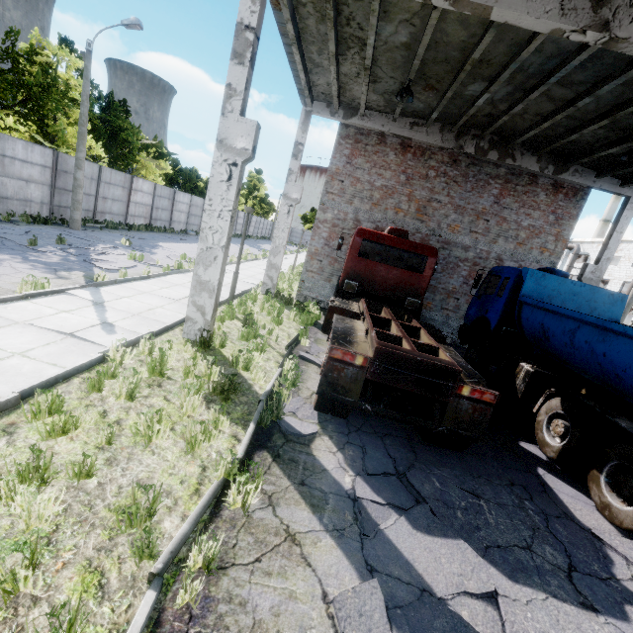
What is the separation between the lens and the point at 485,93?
29.9 feet

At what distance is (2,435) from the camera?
141 inches

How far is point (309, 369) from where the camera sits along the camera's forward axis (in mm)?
7598

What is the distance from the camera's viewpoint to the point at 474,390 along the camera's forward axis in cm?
502

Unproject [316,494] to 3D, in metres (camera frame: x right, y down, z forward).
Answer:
(0.01, 2.23, 3.97)

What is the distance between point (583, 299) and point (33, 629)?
38.6 feet

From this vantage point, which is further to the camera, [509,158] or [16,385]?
[509,158]

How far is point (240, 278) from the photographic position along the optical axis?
1641cm

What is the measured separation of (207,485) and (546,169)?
15243mm

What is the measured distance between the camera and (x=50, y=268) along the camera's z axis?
9742 mm

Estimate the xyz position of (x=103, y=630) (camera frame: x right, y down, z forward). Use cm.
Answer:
(-152, 224, 226)

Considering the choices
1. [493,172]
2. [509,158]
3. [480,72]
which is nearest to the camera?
[480,72]

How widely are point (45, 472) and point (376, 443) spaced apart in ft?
14.3

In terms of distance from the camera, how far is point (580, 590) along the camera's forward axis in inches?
143

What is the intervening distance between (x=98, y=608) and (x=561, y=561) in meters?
5.05

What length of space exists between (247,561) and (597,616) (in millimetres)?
3784

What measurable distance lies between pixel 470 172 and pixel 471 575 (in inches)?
547

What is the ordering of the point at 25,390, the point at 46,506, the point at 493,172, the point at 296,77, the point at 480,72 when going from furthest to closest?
the point at 493,172 → the point at 296,77 → the point at 480,72 → the point at 25,390 → the point at 46,506

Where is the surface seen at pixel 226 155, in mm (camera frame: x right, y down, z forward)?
(-1832, -3289, 6477)

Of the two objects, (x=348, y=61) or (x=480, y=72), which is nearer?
(x=480, y=72)

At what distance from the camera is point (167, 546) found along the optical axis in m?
2.91

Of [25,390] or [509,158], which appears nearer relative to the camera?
[25,390]

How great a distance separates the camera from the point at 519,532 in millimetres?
4262
